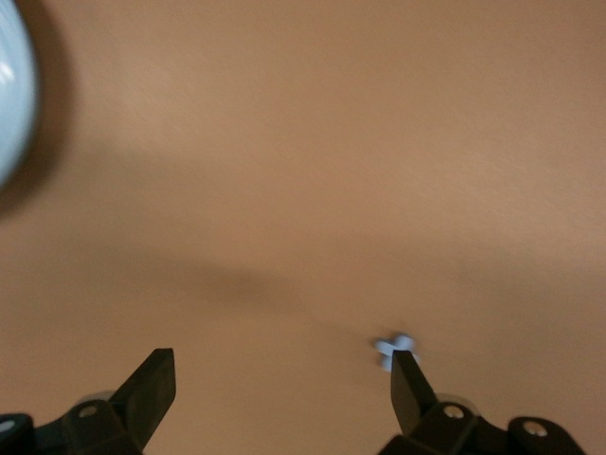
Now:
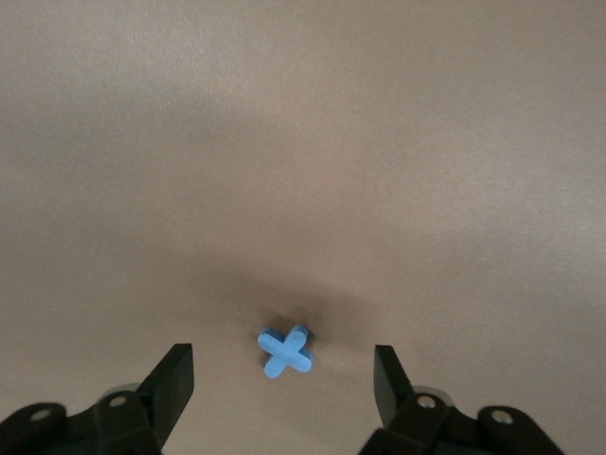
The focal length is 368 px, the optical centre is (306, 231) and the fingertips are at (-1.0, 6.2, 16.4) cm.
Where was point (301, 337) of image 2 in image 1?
[408, 341]
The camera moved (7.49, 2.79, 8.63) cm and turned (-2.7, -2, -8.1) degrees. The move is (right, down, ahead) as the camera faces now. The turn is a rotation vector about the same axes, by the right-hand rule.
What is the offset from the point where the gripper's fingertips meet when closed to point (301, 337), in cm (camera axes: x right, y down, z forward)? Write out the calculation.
Match in image 1: (408, 341)
Lens distortion: small
Without the rotation = (408, 341) rotated by (2.7, 2, 8.1) degrees = (405, 337)
Parallax in x = 405 - 301 = 104 px
Pixels from centre = 405 - 306 = 99 px
Depth = (focal length × move right - pixels from centre × move ahead) / parallax = (368 × 7.49 - 99 × 8.63) / 104 = (2756.32 - 854.37) / 104 = 1901.95 / 104 = 18.3 cm
Right of the camera = (x - centre x) × depth / focal length = (301 - 306) × 18.3 / 368 = -0.2 cm
Down from the camera = (y - centre y) × depth / focal length = (337 - 231) × 18.3 / 368 = 5.3 cm
Offset = (right, down, depth) - fingertips = (-0.2, 5.3, 18.3) - (-1.0, 6.2, 16.4) = (0.8, -0.9, 1.9) cm
Between the fingers? no
